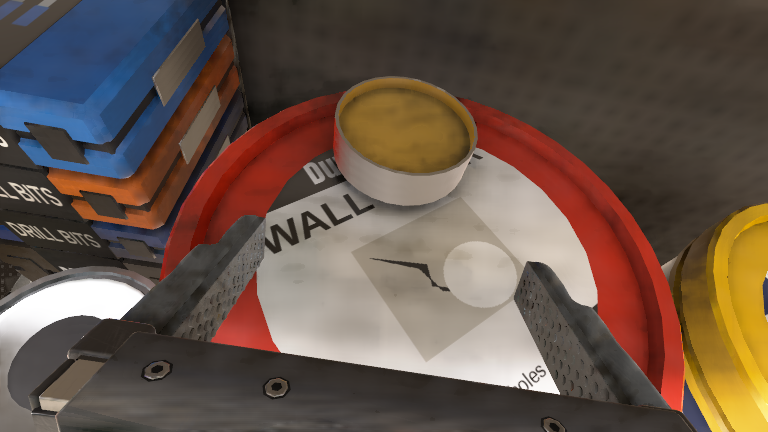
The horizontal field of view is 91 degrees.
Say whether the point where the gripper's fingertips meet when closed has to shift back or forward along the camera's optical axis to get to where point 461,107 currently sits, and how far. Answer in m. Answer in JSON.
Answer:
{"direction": "forward", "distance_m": 0.090}

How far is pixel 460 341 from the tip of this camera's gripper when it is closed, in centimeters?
6.8

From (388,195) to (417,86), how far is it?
0.293 ft

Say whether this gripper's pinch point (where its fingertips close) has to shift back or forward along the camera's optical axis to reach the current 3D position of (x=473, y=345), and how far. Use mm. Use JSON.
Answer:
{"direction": "forward", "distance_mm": 33}

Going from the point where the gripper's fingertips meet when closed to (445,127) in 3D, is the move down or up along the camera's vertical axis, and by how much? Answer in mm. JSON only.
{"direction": "up", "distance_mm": 77}

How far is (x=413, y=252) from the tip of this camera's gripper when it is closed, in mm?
62

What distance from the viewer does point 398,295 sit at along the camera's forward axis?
0.679 ft

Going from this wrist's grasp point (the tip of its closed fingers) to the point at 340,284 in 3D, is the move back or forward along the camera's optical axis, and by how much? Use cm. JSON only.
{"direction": "forward", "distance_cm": 4.2}

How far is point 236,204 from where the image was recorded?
0.23 meters

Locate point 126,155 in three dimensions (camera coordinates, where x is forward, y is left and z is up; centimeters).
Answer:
(24.3, 16.5, 3.9)

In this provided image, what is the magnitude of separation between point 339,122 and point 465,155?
8.2 centimetres

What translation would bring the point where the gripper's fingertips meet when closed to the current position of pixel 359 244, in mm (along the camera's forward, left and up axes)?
(58, 19, 2)

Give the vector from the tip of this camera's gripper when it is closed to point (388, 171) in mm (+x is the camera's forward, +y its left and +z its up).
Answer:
(47, 2, 43)

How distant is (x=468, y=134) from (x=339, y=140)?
0.09 metres

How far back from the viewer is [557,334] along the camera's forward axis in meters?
0.13

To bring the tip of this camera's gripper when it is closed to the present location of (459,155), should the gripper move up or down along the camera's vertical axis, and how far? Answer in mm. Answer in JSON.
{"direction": "up", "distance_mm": 56}

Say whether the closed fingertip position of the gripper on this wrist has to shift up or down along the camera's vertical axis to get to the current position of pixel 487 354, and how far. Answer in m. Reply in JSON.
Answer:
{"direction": "down", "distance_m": 0.053}

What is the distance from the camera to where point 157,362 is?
0.07 metres

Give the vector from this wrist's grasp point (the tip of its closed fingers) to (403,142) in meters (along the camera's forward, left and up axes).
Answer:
(0.072, -0.008, 0.064)

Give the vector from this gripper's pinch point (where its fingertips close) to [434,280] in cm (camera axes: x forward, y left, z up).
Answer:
(5.2, -2.4, -1.8)
